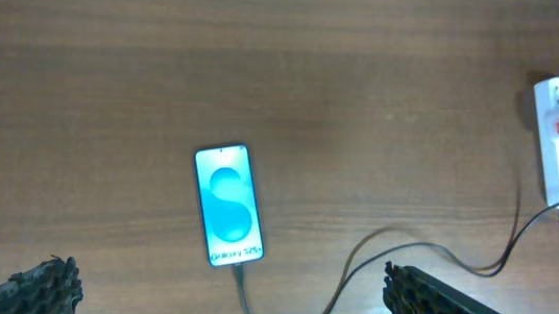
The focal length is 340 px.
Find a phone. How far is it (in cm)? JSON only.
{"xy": [228, 201], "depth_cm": 46.3}
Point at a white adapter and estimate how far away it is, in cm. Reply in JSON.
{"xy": [555, 88], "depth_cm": 53.8}
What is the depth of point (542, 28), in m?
0.578
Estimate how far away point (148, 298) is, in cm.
44.3
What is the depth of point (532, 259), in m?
0.523
